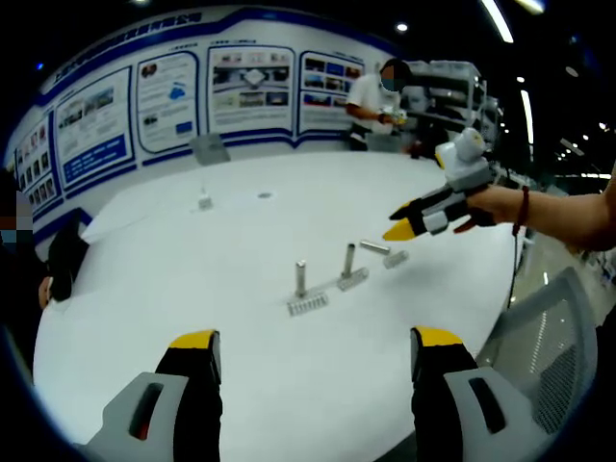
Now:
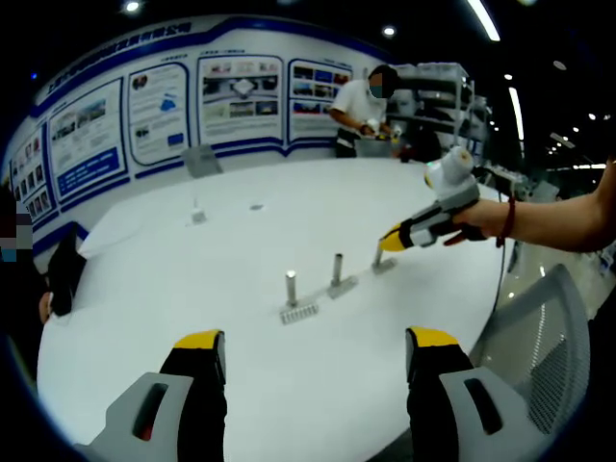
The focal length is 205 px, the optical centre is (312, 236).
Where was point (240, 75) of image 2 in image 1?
[250, 65]
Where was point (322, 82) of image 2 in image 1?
[334, 75]
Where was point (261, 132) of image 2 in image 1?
[270, 122]
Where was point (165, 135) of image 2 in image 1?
[173, 123]
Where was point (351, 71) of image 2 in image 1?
[363, 65]
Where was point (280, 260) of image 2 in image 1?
[287, 251]
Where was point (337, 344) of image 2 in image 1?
[346, 338]
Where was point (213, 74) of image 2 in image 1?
[223, 64]
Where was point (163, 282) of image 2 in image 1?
[166, 268]
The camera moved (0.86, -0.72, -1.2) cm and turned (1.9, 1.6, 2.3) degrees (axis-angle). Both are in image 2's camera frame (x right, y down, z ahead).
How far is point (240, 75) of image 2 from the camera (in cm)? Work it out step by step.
Same point in image 1: (250, 65)
Lens distortion: too large to triangulate
Depth ~ 155.1 cm
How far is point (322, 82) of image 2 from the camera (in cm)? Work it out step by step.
Same point in image 1: (334, 75)
Lens distortion: too large to triangulate
Depth ~ 203.8 cm
